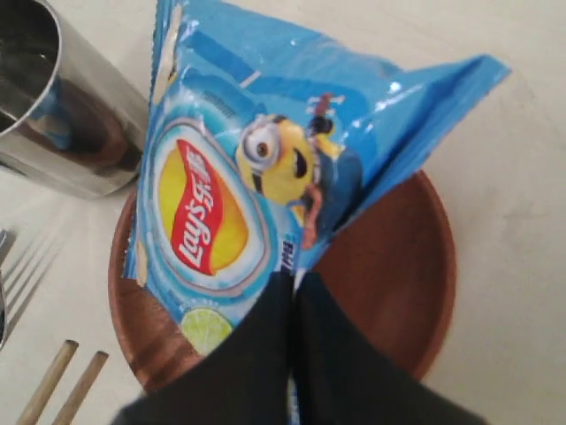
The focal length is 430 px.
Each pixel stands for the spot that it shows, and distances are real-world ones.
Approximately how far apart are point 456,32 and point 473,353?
15.3cm

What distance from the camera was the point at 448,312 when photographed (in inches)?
6.93

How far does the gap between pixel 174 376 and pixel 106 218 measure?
87 mm

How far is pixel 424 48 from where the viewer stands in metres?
0.221

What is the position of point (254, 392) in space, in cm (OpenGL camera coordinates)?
(-0.4, -2.8, -6.3)

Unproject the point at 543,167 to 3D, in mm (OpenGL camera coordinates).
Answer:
(116, 12, -195)

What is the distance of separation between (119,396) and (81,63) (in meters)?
0.146

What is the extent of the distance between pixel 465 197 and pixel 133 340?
16.3cm

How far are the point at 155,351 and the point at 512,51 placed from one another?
220mm

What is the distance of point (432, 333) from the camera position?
17.2cm

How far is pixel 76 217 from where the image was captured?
23.0 cm

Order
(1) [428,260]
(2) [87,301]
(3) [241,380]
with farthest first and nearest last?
(2) [87,301]
(1) [428,260]
(3) [241,380]

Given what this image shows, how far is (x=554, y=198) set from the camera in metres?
0.190

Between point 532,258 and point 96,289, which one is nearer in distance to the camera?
point 532,258

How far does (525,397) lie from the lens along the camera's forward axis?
0.171 m

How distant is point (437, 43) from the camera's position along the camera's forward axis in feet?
0.726

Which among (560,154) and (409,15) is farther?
(409,15)

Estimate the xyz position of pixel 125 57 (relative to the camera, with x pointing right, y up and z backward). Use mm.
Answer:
(-89, 79, -250)

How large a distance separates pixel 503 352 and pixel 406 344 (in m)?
0.040

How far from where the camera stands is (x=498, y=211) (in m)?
0.192

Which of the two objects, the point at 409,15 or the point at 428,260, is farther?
the point at 409,15

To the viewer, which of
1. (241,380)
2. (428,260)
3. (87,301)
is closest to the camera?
(241,380)

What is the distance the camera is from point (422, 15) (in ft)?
0.748
